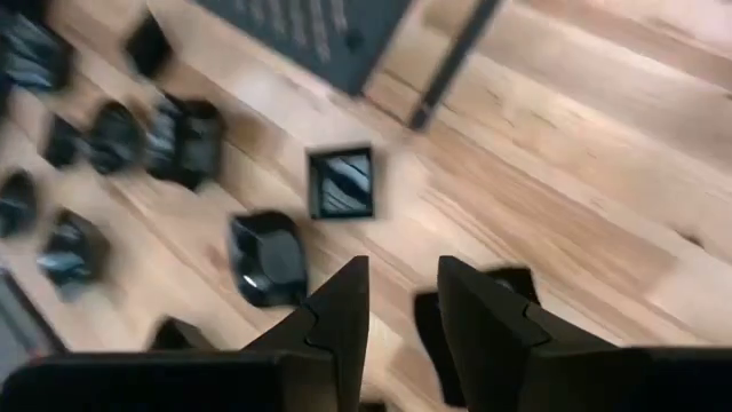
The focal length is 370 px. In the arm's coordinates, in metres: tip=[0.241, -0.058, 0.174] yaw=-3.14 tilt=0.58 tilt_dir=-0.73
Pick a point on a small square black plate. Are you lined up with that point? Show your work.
Small square black plate: at (341, 167)
Spot straight below the gripper: (496, 234)
Error right in the image: about -0.126 m
Error up in the image: about 0.055 m
Image right, in the arm's axes = (cos(yaw), sin(yaw)) = (cos(-3.14), sin(-3.14)) = (-1.000, -0.002)
Image up, in the arm's axes = (-sin(yaw), cos(yaw)) = (0.002, -1.000)
Move = error right * image right + error up * image up = -0.126 * (-1.000, -0.002) + 0.055 * (0.002, -1.000) = (0.126, -0.055) m
Goal = tip + move = (0.241, -0.058) + (0.126, -0.055) = (0.367, -0.113) m
Distance to move = sqrt(0.126^2 + (-0.055)^2) = 0.137 m
Lined up (within 0.02 m)? 0.137 >= 0.02, so no
